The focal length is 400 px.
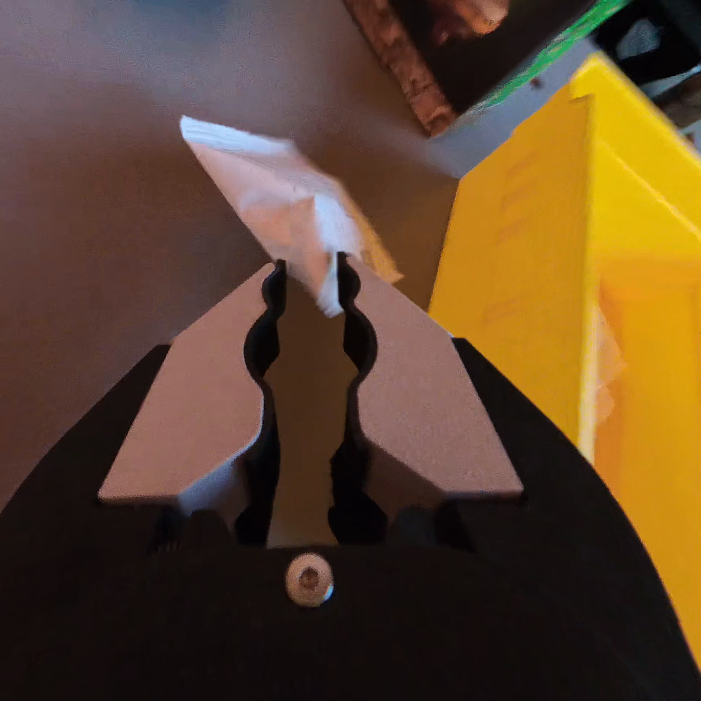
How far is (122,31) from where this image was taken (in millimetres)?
170

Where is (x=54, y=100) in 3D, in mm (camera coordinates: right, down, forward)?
(-131, -110, 151)

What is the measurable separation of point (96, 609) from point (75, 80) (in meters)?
0.21

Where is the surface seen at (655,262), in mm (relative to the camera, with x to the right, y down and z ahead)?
(221, -71, 314)

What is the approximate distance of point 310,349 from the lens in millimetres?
202

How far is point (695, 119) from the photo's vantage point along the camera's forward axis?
2304 mm

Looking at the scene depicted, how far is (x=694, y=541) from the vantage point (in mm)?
273

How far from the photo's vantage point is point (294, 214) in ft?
0.44

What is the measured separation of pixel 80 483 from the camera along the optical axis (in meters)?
0.07

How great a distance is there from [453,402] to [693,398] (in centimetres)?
29.8

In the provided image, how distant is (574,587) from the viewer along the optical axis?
0.06m

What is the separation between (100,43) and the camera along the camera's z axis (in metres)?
0.16

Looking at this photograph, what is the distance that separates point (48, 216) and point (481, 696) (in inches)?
7.49

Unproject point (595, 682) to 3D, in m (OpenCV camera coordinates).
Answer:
(0.025, 0.033, 0.050)

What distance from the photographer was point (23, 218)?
14.1 cm

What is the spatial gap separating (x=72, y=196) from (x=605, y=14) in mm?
294
